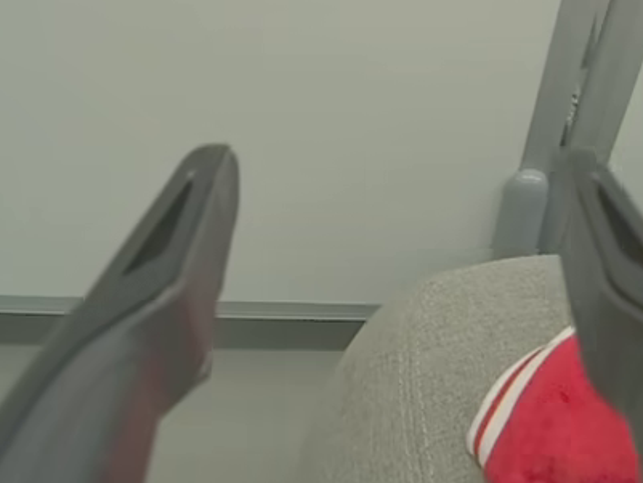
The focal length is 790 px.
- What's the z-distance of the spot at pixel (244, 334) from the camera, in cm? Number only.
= 80.8
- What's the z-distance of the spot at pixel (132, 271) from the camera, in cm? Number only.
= 9.0
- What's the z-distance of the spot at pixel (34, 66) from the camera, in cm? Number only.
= 58.0
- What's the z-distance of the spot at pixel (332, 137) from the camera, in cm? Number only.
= 63.1
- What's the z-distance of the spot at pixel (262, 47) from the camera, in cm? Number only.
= 58.0
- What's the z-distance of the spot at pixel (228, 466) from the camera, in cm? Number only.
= 69.4
